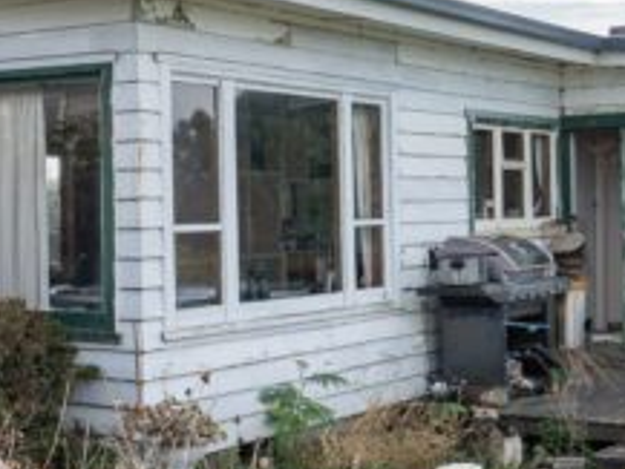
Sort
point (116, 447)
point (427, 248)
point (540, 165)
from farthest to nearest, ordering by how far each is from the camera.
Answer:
point (540, 165)
point (427, 248)
point (116, 447)

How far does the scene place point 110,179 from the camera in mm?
7285

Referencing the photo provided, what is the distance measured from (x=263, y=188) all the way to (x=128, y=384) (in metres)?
1.80

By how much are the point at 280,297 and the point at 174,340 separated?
1213 millimetres

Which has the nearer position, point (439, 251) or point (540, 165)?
point (439, 251)

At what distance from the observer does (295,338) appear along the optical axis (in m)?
8.40

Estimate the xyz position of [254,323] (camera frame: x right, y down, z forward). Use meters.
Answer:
(-0.39, 0.60, 7.99)

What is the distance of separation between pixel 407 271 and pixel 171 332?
110 inches

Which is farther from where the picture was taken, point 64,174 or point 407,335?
point 407,335

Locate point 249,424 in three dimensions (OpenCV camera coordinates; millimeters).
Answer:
(-421, 1273, 7939)

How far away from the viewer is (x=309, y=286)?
28.5 ft

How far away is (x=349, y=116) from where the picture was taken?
895cm

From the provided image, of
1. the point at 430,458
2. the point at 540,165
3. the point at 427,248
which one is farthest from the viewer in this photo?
the point at 540,165

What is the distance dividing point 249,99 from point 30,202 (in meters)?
1.62

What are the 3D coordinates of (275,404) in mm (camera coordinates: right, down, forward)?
(-250, 1153, 8036)

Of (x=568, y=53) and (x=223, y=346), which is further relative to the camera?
(x=568, y=53)

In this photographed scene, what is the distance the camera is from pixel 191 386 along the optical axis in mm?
7514

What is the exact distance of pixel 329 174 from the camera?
8.84 metres

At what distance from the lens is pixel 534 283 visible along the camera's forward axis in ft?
31.6

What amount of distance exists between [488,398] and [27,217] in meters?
3.83

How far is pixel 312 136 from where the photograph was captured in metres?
8.70

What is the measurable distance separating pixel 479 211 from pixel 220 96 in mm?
3662

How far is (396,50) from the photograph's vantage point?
9.41m
